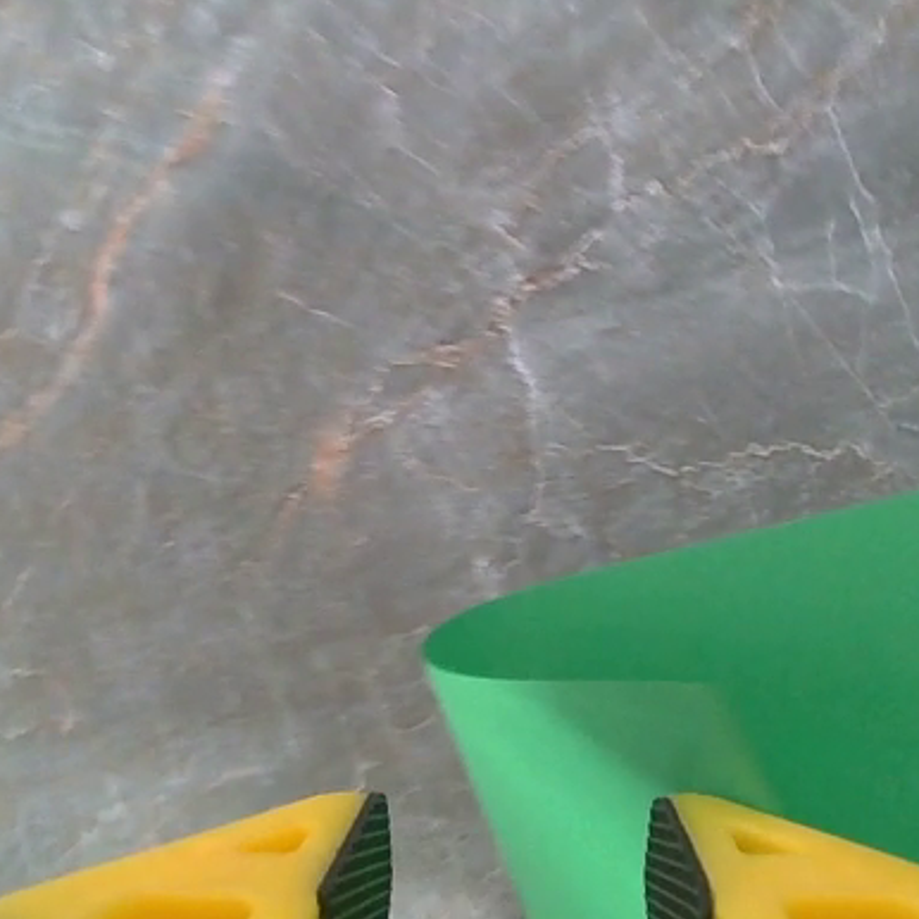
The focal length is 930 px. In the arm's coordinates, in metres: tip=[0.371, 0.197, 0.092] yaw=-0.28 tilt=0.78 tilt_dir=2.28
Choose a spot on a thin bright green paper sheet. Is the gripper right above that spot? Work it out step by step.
Thin bright green paper sheet: pixel (832, 670)
Going straight down, the gripper lands at: (801, 685)
Gap right in the image ≈ 0.004 m
Gap up in the image ≈ 0.003 m
Image right, in the arm's axes = (cos(yaw), sin(yaw)) = (cos(-0.28), sin(-0.28)) = (0.961, -0.276)
Image up, in the arm's axes = (-sin(yaw), cos(yaw)) = (0.276, 0.961)
Move = gap right · image right + gap up · image up = 0.004 · (0.961, -0.276) + 0.003 · (0.276, 0.961) = (0.005, 0.002) m
Target = tip + move = (0.371, 0.197) + (0.005, 0.002) = (0.376, 0.199) m
Distance to move = √(0.005² + 0.002²) = 0.005 m
Lined up (within 0.02 m)? 0.005 < 0.02, so yes
